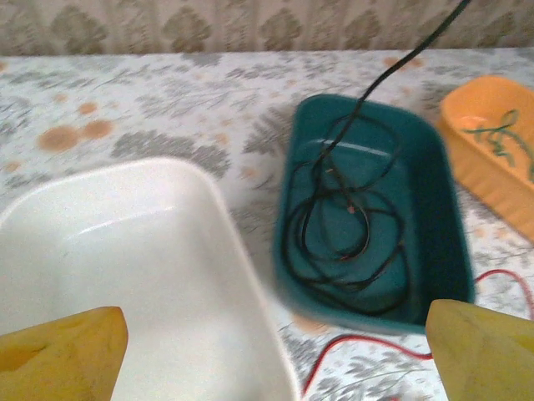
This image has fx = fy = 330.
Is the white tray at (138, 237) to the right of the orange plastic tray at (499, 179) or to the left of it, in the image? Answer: left
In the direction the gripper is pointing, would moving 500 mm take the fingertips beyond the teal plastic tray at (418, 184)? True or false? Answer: true
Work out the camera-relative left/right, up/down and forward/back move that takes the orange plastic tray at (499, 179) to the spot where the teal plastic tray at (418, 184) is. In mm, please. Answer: 81 mm to the left; 5 mm down; 15 mm forward
